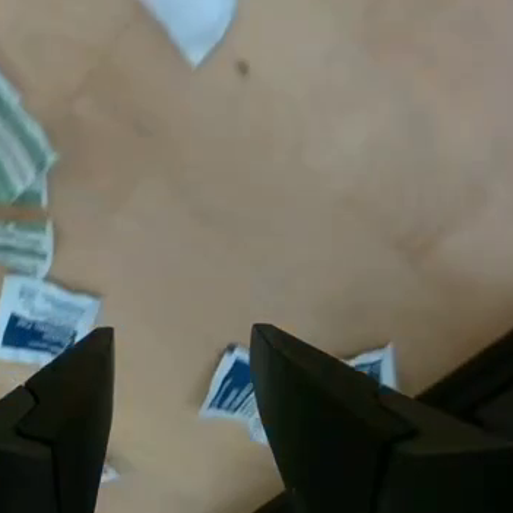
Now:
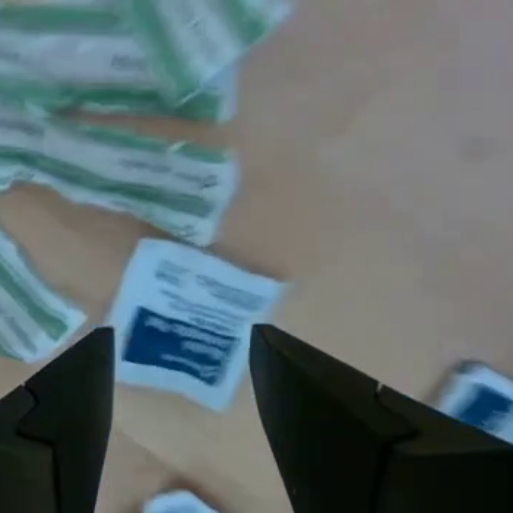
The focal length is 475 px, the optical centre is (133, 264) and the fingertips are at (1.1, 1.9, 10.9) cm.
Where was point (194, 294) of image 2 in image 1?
[44, 306]
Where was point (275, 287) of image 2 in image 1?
[93, 301]
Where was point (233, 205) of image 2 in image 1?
[57, 255]
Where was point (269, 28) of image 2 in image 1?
[49, 164]
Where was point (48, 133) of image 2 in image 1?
out of view
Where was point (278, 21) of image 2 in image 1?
[54, 161]
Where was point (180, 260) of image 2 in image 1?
[32, 286]
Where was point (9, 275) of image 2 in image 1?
out of view
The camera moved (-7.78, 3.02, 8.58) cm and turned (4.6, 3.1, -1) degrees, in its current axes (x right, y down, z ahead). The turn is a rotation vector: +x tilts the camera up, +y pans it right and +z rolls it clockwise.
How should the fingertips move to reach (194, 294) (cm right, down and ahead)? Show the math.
In image 1: (44, 306)
Lens distortion: small
With the camera's turn undone = (44, 306) rotated by (-4.6, -3.1, 1) degrees = (15, 344)
Disparity in x = 15 - 194 = -179 px
Pixels from centre = 15 - 133 = -118 px
Depth = (focal length * move right - pixels from centre * move ahead) / disparity = (475 * (-7.78) - (-118) * 8.58) / (-179) = (-3695.5 - (-1012.44)) / (-179) = -2683.06 / (-179) = 15.0 cm
Right of the camera = (x - centre x) * depth / focal length = (194 - 133) * 15.0 / 475 = 1.9 cm
Down from the camera = (y - centre y) * depth / focal length = (294 - 264) * 15.0 / 475 = 0.9 cm
Offset = (right, down, depth) - fingertips = (1.9, 0.9, 15.0) - (1.1, 1.9, 10.9) = (0.8, -1.0, 4.1) cm
Between the fingers? no
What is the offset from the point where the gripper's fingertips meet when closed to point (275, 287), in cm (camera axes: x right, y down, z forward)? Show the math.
In image 1: (93, 301)
Lens distortion: small
With the camera's turn undone = (93, 301) rotated by (-4.6, -3.1, 1) degrees = (65, 339)
Disparity in x = 65 - 275 = -210 px
Pixels from centre = 65 - 133 = -68 px
Depth = (focal length * move right - pixels from centre * move ahead) / disparity = (475 * (-7.78) - (-68) * 8.58) / (-210) = (-3695.5 - (-583.44)) / (-210) = -3112.06 / (-210) = 14.8 cm
Right of the camera = (x - centre x) * depth / focal length = (275 - 133) * 14.8 / 475 = 4.4 cm
Down from the camera = (y - centre y) * depth / focal length = (287 - 264) * 14.8 / 475 = 0.7 cm
Offset = (right, down, depth) - fingertips = (4.4, 0.7, 14.8) - (1.1, 1.9, 10.9) = (3.3, -1.2, 3.9) cm
Between the fingers? no
